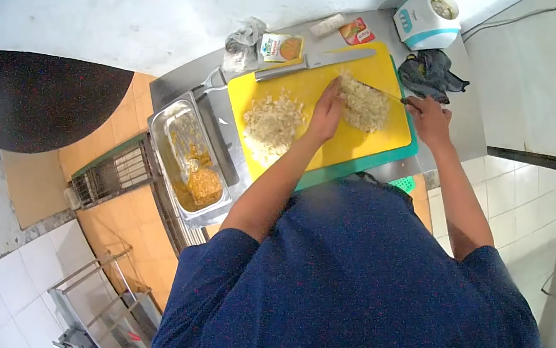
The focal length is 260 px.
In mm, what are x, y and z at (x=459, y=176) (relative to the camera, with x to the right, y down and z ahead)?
(370, 1, 426)

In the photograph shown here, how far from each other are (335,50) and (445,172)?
0.423 m

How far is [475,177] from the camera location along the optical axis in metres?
1.287

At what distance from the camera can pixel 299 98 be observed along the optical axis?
64.3cm

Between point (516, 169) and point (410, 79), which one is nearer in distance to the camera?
point (410, 79)

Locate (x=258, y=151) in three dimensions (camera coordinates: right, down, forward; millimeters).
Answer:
(-52, -58, 670)

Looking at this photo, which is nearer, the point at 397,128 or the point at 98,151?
the point at 397,128

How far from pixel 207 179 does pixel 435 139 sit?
60.4cm

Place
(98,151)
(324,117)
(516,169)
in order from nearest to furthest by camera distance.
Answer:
(324,117)
(516,169)
(98,151)

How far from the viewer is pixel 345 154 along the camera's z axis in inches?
25.28

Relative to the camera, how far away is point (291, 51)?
0.641 meters

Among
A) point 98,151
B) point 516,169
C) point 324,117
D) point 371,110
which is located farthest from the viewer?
point 98,151

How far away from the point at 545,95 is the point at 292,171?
0.918 m

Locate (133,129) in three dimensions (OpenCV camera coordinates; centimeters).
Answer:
(-104.6, -31.7, 158.4)

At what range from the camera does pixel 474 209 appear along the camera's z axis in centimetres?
38.1

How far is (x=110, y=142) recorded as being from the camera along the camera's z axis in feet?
5.360

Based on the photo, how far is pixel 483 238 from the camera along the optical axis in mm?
344

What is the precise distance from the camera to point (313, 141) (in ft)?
1.728

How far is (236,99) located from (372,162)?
0.404 meters

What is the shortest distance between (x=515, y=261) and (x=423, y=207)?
1.105 meters

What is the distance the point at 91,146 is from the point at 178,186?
63.36 inches

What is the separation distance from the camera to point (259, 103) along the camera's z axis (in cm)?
65.3

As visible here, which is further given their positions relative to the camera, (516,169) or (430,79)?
(516,169)
